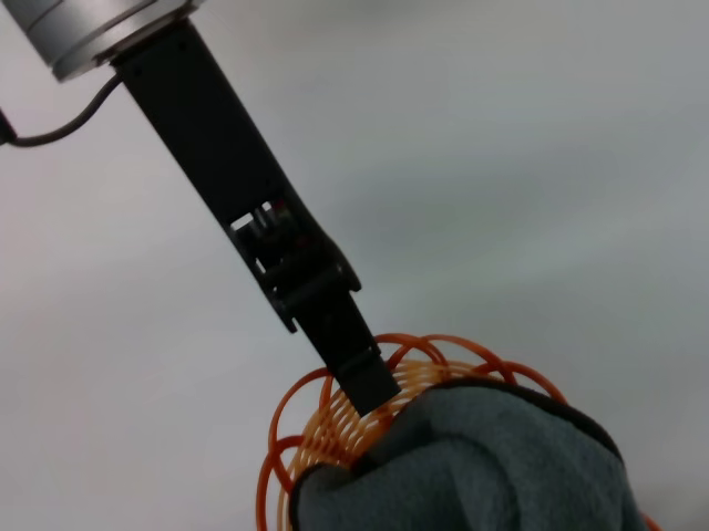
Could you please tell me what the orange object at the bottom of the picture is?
It is a woven basket with a looped rim.
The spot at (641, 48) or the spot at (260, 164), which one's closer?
spot at (260, 164)
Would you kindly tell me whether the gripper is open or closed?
The gripper appears to be closed.
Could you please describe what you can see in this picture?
A black gripper attached to a silvery, cylindrical part reaches in from the upper left over a plain, pale surface. Below it is an orange woven basket with a looped rim, holding a dark grey-green cloth item with darker edging. A dark cable curves in at the left.
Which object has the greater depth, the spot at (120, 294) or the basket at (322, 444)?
spot at (120, 294)
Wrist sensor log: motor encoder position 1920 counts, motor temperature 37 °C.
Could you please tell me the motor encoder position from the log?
The motor encoder position is 1920 counts.
